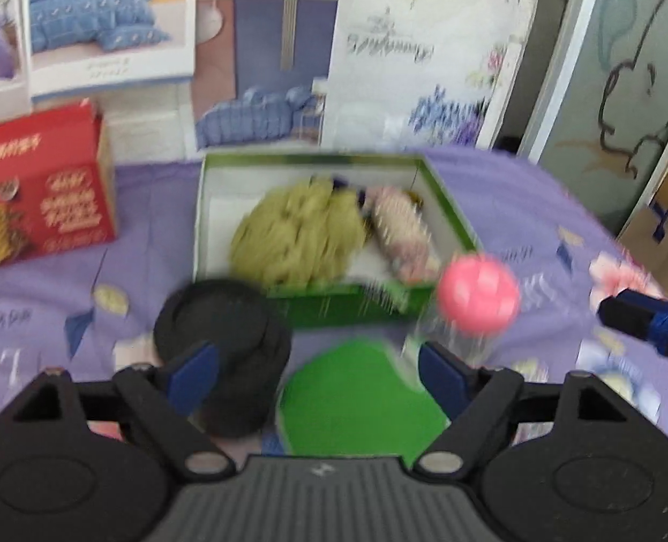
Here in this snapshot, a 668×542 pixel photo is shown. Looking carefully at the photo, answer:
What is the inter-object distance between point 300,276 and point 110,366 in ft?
0.621

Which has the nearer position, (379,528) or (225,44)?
(379,528)

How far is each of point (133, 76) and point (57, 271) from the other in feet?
0.777

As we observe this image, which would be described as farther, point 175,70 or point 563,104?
point 563,104

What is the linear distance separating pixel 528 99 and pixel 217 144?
1.972 feet

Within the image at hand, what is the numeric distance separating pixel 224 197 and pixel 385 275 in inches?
8.76

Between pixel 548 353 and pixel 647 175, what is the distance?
3.772 feet

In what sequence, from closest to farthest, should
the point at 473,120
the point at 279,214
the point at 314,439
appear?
the point at 314,439, the point at 279,214, the point at 473,120

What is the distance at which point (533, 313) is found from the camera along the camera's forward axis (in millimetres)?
439

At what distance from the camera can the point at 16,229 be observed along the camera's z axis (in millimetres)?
333

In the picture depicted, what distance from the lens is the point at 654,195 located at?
1080 mm

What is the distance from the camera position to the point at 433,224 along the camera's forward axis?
48.4 centimetres

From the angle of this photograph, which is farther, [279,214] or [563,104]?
[563,104]

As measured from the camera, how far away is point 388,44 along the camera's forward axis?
18.55 inches

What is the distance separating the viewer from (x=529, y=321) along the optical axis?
1.408 feet

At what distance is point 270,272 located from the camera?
32.0 cm

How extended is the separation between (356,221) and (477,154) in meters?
0.386

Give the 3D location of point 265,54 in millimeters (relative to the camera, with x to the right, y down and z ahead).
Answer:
(-81, -259, 424)

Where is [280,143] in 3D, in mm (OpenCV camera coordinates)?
(-75, -178, 534)

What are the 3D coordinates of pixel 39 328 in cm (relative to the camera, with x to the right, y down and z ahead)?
(-28.7, 6.1, 31.1)

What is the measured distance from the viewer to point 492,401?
8.2 centimetres

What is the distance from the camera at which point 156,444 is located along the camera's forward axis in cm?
6.6

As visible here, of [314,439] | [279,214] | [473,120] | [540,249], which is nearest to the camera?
[314,439]
